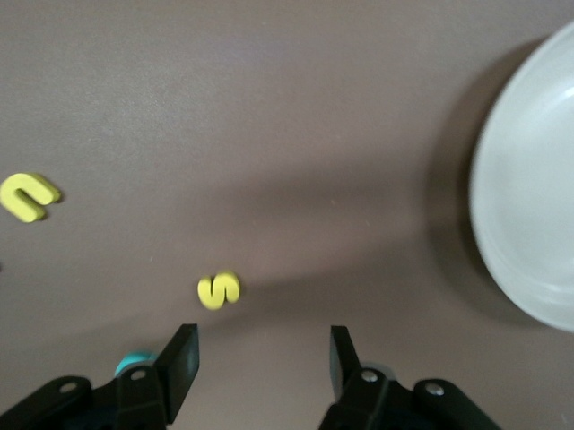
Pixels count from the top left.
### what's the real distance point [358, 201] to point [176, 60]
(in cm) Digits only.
13.6

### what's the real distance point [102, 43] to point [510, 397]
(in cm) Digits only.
36.2

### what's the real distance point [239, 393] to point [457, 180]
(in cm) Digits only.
20.4

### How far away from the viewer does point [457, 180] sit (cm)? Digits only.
22.2

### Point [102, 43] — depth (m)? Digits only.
0.191

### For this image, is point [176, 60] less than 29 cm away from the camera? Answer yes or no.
Yes

